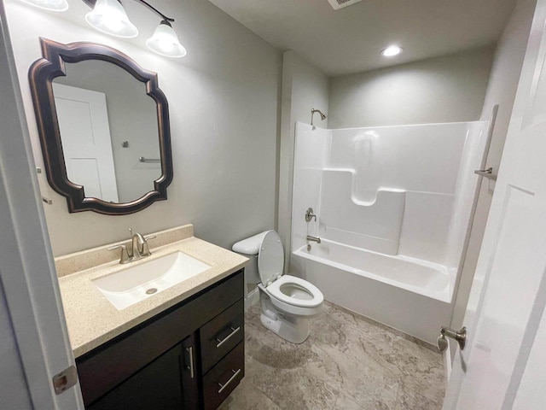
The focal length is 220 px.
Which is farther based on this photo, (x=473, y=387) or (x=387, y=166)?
(x=387, y=166)

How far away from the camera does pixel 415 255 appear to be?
241 cm

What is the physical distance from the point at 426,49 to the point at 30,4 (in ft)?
8.60

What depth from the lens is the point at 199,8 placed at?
1413mm

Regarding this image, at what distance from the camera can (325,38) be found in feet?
5.99

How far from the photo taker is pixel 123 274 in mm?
1136

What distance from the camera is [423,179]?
2.27 meters

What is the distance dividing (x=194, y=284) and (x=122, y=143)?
84cm

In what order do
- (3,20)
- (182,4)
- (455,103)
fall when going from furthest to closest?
1. (455,103)
2. (182,4)
3. (3,20)

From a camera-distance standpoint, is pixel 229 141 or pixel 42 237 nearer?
pixel 42 237

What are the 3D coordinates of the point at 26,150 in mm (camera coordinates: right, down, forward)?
(-375, -82, 340)

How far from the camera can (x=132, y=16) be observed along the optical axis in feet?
3.73

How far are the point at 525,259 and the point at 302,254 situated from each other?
6.76ft

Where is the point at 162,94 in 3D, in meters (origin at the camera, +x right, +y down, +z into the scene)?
(-0.64, -0.64, 1.29)

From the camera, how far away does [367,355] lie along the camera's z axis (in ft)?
5.56

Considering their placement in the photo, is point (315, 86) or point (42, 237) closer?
point (42, 237)

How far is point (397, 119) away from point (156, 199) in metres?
2.46

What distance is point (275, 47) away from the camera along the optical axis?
1.99 metres

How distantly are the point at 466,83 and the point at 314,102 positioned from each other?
1.38 metres

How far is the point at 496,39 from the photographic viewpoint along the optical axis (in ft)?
5.85

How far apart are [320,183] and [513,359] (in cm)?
248

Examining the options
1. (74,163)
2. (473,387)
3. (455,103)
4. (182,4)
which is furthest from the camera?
(455,103)

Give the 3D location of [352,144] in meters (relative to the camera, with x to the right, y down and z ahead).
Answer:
(0.94, -0.71, 2.63)
